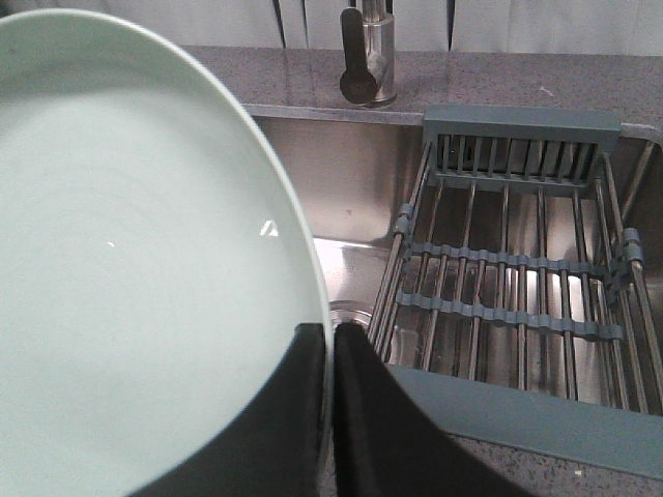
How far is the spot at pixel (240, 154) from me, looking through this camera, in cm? roughly 14.4 cm
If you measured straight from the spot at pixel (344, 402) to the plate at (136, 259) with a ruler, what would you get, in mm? roughly 90 mm
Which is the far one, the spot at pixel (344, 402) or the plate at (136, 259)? the plate at (136, 259)
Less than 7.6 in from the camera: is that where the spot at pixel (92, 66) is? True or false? true
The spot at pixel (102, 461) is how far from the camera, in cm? roughly 15.0 cm
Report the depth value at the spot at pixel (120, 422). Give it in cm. roughly 15.1 cm
